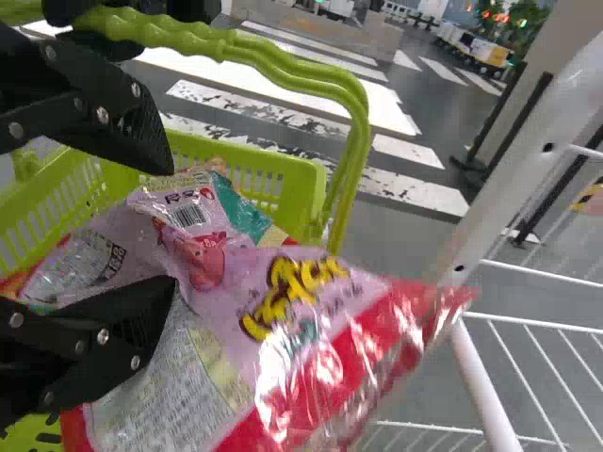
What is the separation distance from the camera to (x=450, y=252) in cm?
20.7

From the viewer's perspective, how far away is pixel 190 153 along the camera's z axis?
1.278ft

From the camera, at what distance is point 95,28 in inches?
7.44

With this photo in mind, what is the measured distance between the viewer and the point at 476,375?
0.174 meters

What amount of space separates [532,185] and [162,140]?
16.9 centimetres

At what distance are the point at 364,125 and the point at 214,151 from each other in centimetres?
22.0

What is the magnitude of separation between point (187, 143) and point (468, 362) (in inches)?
12.64

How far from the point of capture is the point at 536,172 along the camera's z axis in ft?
0.559

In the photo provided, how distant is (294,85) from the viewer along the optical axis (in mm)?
203

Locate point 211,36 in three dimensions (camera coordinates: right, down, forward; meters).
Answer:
(-0.048, -0.096, 0.189)

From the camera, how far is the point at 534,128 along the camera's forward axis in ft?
0.544

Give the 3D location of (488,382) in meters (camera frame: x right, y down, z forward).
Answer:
(0.085, 0.074, 0.171)

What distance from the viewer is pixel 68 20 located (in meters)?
0.186

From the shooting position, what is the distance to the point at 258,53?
19.5 cm

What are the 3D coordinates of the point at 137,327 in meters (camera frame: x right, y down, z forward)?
(-0.058, 0.036, 0.127)
